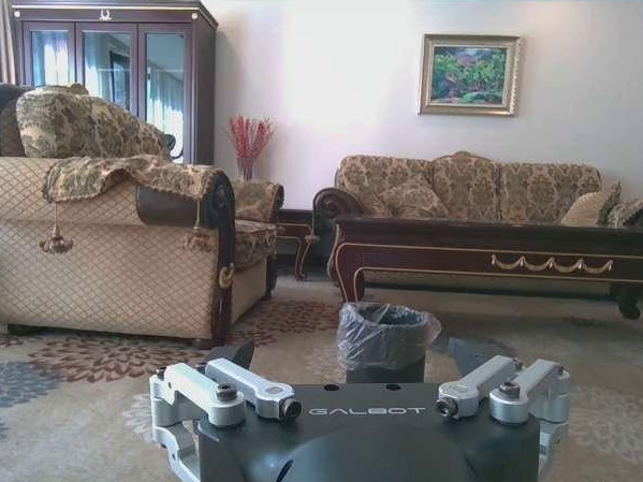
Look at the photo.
Question: Between point column 63, row 140 and point column 274, row 149, how much farther out is the latter (meters)? Tell me briefly.
Answer: About 2.21 meters further away.

Question: For this image, determine the depth of point column 310, row 269. [meters] Tell me briefly.
Answer: Roughly 3.46 meters from the viewpoint.

Question: I need the actual distance from point column 129, row 242 to point column 13, row 49, not the on-screen one. [meters] Answer in a sentence.
Answer: I'd say 3.13 meters.

Question: From where this photo was taken, how far away is point column 129, row 242 (meters)? Tell me briefly.
Answer: 1.53 meters.

Question: Length of the straight line joining point column 356, row 103 and point column 274, row 149 (meters)? Tell me briefly.
Answer: approx 0.82 meters

